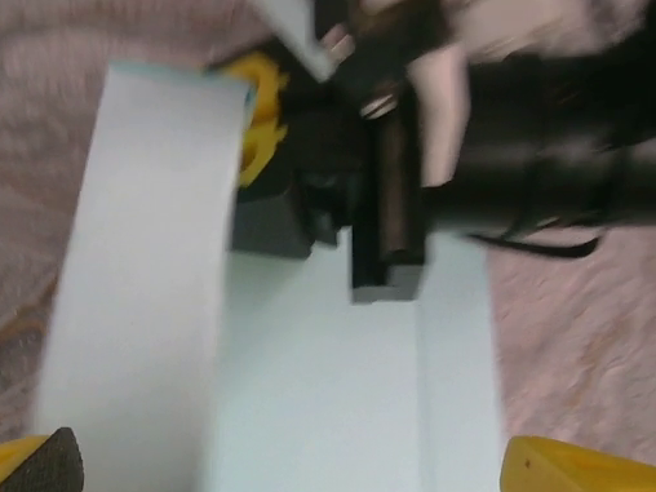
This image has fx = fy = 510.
how far in front of the tool tip is the narrower creased strip at 457,416, along the approach -> 12.3 cm
Is the narrower creased strip at 457,416 left or right of the gripper, and by how much? -> 8.3 cm right
